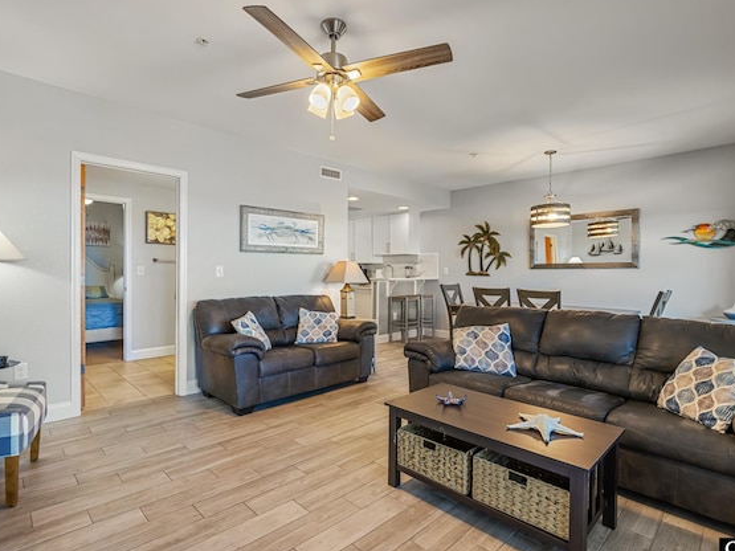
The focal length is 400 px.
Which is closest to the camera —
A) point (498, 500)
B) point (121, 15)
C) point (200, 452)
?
point (498, 500)

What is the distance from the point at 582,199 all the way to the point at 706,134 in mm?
1606

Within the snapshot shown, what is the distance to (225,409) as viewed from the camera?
347cm

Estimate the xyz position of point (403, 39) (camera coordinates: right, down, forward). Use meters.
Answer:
(0.22, -1.45, 2.43)

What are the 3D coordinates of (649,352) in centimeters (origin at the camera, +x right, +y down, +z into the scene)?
(185, 51, 263)

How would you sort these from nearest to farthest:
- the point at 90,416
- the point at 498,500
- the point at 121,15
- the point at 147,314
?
the point at 498,500, the point at 121,15, the point at 90,416, the point at 147,314

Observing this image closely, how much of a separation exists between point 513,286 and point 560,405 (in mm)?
4167

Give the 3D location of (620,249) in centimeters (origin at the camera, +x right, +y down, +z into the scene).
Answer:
(337, -34, 534)

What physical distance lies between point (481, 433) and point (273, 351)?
223 cm

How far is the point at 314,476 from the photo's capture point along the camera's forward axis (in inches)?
93.3

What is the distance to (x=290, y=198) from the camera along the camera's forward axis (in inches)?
185

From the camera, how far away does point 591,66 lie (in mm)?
2796

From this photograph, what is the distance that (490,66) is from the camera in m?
2.79

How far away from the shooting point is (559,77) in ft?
9.67

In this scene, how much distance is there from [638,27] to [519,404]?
2.31 m

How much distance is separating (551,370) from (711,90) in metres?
2.56

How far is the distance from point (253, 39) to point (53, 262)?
2357mm

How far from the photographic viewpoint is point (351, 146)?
4554 mm

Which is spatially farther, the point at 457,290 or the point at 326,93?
the point at 457,290

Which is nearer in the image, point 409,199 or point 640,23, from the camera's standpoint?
point 640,23

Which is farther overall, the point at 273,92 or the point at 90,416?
the point at 90,416

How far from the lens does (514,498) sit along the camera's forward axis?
5.95 feet

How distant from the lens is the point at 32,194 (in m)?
3.01
